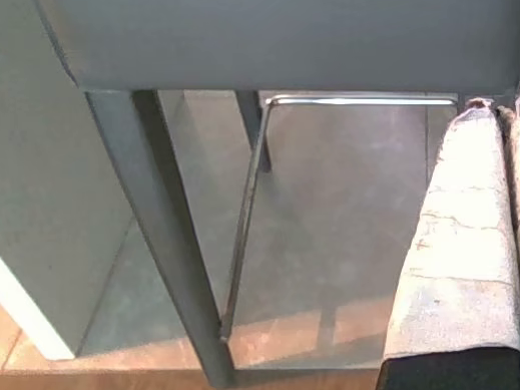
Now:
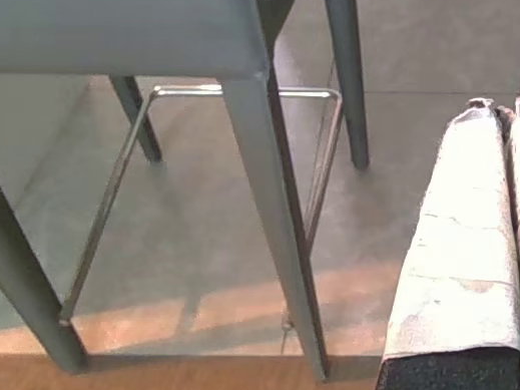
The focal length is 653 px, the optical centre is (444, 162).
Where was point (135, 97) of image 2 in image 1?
[257, 107]
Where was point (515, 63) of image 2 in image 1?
out of view
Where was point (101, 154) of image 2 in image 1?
[209, 164]
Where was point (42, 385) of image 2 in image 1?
out of view
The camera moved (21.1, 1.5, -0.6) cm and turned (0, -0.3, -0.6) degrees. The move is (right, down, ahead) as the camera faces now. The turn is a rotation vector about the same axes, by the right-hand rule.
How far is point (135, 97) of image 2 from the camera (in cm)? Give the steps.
Match in image 1: (257, 107)
Lens distortion: small
With the camera's turn undone = (257, 107) rotated by (0, 0.3, 0.6) degrees = (261, 105)
Shift in x = 261 - 135 = 126 px
Pixels from centre = 261 - 444 = -183 px
Depth = (focal length * move right - pixels from centre * move ahead) / shift = (653 * 21.1 - (-183) * (-0.6)) / 126 = (13778.3 - 109.8) / 126 = 13668.5 / 126 = 108.5 cm
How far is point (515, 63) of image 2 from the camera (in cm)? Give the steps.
Match in image 1: out of view, so can't triangulate
Depth by eye: about 143.6 cm
